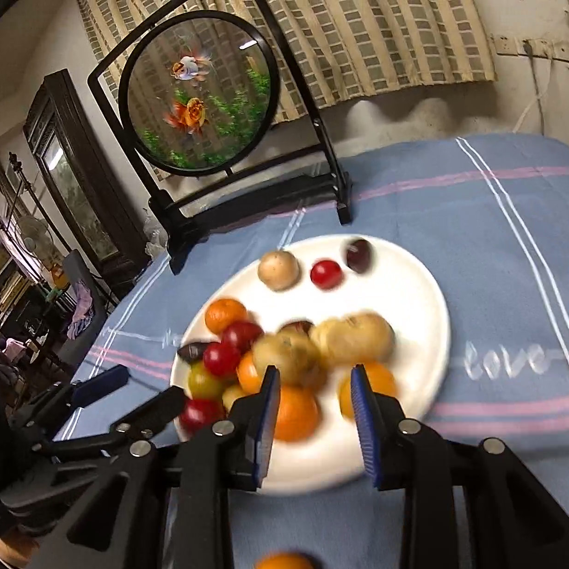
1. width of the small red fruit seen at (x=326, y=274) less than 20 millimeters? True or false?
false
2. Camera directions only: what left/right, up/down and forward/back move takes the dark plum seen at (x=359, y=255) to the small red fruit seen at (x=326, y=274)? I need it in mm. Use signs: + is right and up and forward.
[-32, -18, 7]
